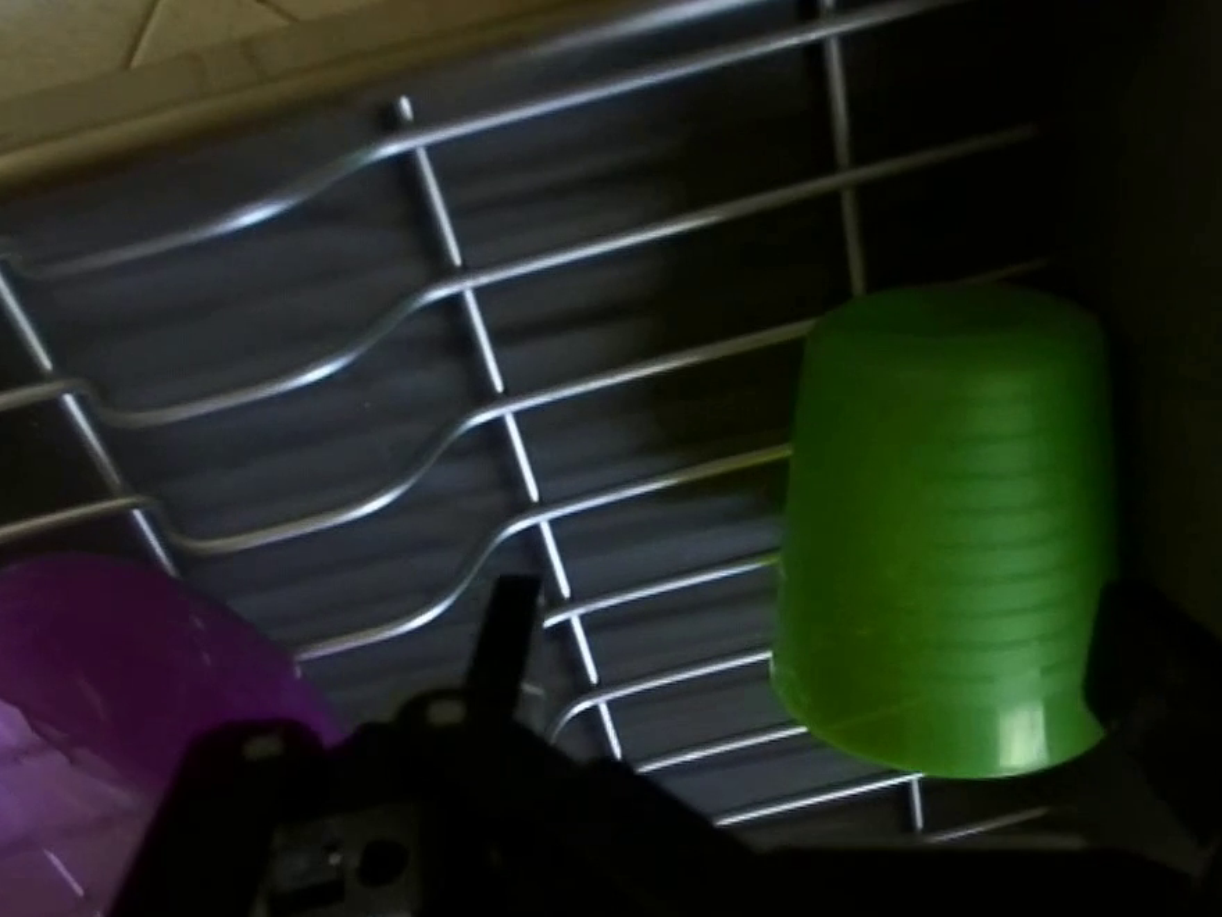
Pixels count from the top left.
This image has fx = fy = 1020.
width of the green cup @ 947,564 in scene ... 6.3cm
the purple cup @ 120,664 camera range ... 19.3cm
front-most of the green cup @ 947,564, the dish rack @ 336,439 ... the green cup
